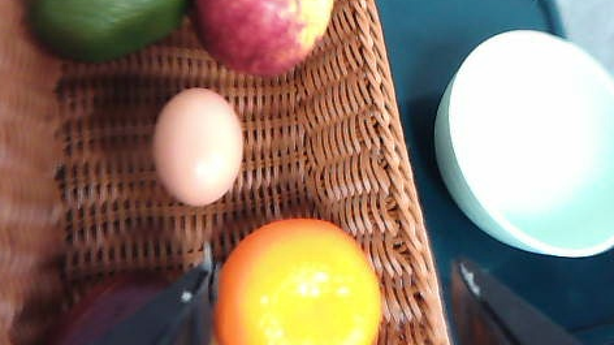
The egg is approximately 4.3 cm in width.
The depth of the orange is 25.5 cm.
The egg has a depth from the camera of 28.3 cm.
